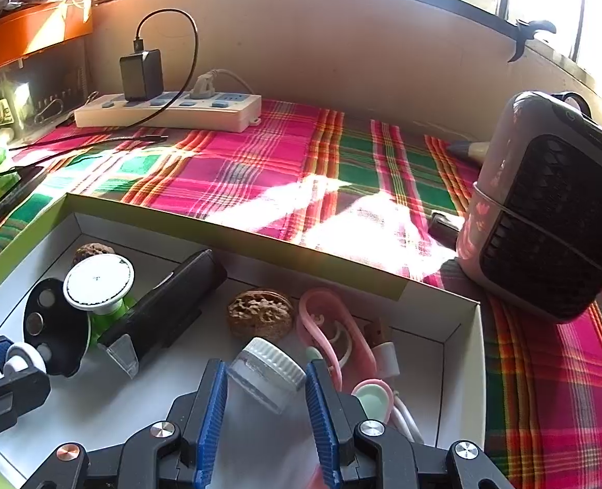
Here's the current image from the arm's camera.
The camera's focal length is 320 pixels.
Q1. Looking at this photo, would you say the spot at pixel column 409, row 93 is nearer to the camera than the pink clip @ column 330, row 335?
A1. No.

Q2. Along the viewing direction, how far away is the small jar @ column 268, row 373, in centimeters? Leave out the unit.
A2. 10.4

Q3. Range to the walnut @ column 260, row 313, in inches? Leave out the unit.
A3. 5.0

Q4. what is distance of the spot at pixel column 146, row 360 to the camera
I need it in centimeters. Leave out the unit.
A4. 12.5

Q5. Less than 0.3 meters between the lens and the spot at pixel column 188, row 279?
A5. Yes.

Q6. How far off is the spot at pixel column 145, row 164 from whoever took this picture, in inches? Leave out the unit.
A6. 10.2

